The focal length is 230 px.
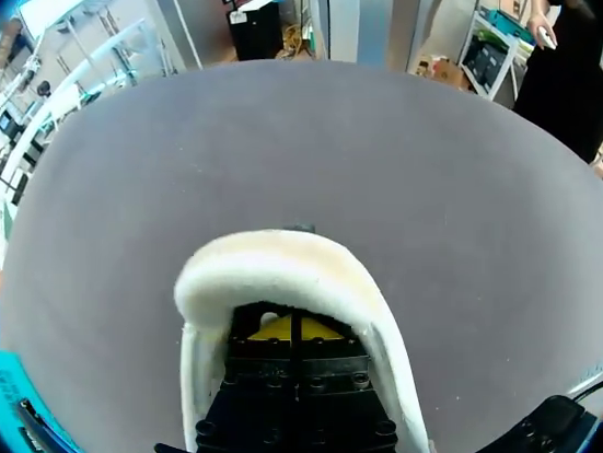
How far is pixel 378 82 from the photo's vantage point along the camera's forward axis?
0.248 metres

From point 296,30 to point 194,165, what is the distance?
7.442 feet

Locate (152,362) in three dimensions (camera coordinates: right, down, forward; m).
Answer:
(-0.123, 0.113, 0.138)

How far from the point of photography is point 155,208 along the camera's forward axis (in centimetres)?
19.6

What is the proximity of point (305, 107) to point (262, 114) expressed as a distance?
0.160ft

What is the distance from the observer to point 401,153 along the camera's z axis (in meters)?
0.200

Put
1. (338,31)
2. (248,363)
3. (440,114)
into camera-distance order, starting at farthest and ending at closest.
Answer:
(338,31) → (440,114) → (248,363)

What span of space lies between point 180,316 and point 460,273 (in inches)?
8.88

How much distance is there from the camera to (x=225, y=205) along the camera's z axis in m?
0.190

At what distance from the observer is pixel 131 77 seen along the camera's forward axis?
177.6cm

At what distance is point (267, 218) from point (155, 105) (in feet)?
0.941

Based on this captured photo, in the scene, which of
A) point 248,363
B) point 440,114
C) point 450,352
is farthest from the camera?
point 440,114

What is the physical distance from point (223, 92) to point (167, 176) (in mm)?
142

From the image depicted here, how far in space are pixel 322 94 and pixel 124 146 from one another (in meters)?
0.281

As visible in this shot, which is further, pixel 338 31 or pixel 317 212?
pixel 338 31

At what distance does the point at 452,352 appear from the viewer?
12.8cm

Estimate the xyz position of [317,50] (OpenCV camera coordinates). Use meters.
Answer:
(0.054, -0.550, 0.572)

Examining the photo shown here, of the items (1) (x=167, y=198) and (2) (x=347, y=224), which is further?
(1) (x=167, y=198)

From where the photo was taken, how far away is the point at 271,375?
0.066m

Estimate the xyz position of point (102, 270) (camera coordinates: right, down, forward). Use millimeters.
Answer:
(-209, 47, 173)

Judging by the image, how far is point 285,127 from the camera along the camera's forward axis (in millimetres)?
221

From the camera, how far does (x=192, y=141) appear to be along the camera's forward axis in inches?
8.92

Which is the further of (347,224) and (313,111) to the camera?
(313,111)
